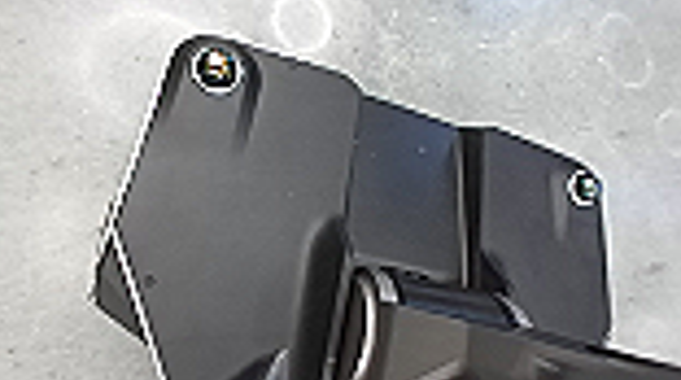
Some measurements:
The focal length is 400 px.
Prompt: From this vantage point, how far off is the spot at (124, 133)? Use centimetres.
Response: 68.2

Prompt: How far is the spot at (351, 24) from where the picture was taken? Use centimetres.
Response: 85.6

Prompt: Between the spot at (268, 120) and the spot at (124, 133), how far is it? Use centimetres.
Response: 37.6

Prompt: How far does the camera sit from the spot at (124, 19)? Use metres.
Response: 0.712

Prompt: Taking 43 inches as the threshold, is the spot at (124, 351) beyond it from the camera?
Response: Nope

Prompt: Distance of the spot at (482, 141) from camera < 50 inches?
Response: Yep

